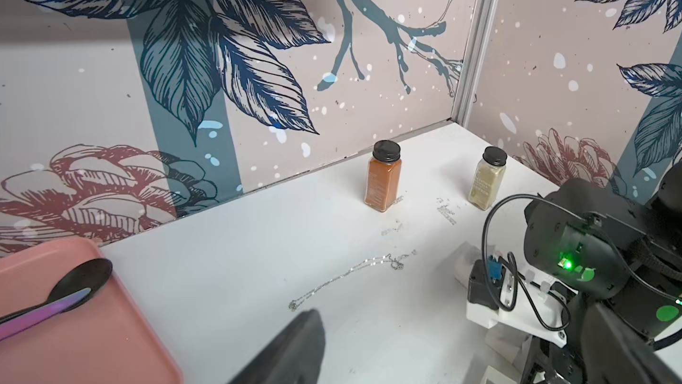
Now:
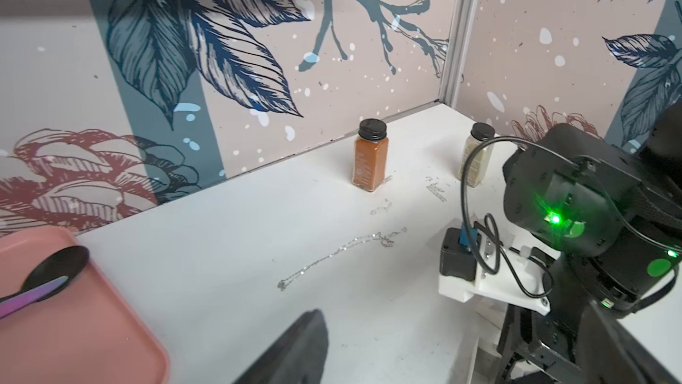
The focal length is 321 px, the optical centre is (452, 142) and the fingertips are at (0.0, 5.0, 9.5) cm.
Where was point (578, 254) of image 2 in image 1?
[591, 295]
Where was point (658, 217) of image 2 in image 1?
[661, 268]
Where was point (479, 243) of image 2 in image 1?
[503, 276]
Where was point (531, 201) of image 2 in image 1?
[547, 246]
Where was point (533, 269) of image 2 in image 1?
[552, 303]
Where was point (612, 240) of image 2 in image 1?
[620, 286]
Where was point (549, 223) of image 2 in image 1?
[562, 268]
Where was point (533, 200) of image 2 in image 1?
[548, 246]
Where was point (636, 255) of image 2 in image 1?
[646, 300]
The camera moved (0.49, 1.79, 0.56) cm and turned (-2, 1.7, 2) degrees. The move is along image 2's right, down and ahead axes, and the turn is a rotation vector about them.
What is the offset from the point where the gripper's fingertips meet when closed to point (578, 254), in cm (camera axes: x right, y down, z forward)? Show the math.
In image 1: (591, 295)
Lens distortion: small, but non-square pixels can throw off triangulation
Depth ≈ 21.5 cm
Right of the camera ≈ 8.4 cm
Down from the camera ≈ 7.0 cm
From the fingertips = (right, down, depth) - fingertips = (8.4, 7.0, 21.5) - (0.0, 5.0, 9.5) = (8.4, 2.0, 12.0) cm
Between the fingers? no
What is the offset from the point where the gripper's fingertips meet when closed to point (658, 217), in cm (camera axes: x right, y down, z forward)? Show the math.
In image 1: (661, 268)
Lens distortion: small, but non-square pixels can throw off triangulation
Depth ≈ 19.2 cm
Right of the camera ≈ 12.4 cm
Down from the camera ≈ 4.2 cm
From the fingertips = (right, down, depth) - fingertips = (12.4, 4.2, 19.2) - (0.0, 5.0, 9.5) = (12.4, -0.8, 9.7) cm
Between the fingers? no
